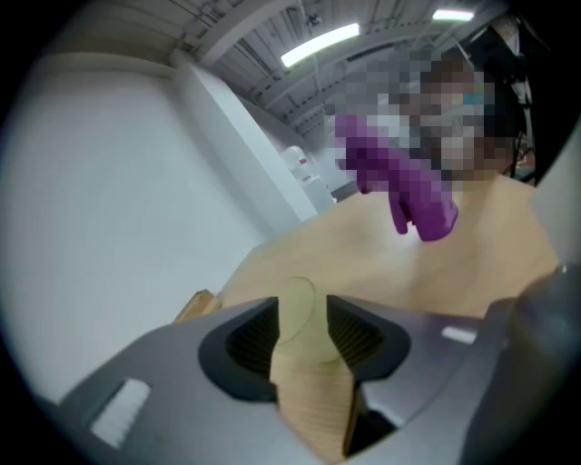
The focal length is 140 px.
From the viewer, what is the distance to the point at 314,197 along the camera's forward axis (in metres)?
1.526

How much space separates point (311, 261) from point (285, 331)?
170 mm

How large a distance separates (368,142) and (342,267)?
0.214 metres

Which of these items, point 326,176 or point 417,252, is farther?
point 326,176

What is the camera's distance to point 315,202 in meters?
1.546

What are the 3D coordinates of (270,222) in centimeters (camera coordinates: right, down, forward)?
(-20.9, -5.1, 102.3)

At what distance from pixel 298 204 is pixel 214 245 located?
0.647m

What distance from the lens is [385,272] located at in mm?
184

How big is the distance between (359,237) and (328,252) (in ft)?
0.260

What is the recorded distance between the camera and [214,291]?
0.507m

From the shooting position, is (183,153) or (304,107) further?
(304,107)

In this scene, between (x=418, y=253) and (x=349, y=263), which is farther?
(x=349, y=263)

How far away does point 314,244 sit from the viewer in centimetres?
38.6

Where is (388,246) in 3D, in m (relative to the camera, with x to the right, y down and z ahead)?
(0.164, 0.031, 0.218)

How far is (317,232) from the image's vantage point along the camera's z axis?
0.440m

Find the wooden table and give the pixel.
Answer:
(471, 264)

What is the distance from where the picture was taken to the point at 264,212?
38.95 inches

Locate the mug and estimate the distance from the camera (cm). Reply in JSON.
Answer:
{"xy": [295, 307], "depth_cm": 23.1}

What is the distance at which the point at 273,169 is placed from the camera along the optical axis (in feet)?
3.073
